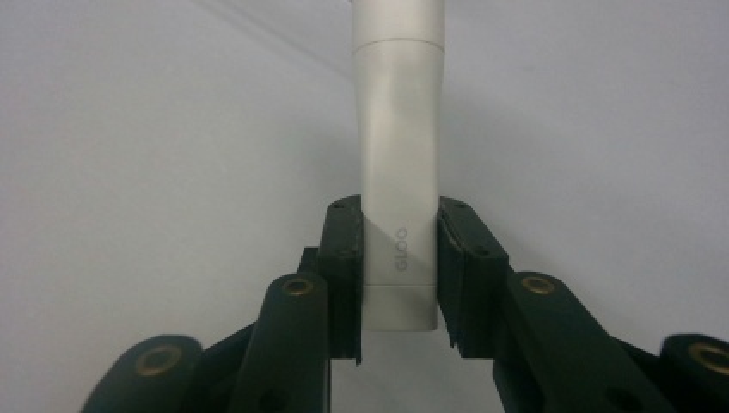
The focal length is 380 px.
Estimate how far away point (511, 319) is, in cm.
6.7
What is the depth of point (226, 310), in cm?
13.9
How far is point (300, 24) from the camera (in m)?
0.172
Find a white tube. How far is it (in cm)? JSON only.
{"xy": [398, 162], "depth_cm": 9.2}
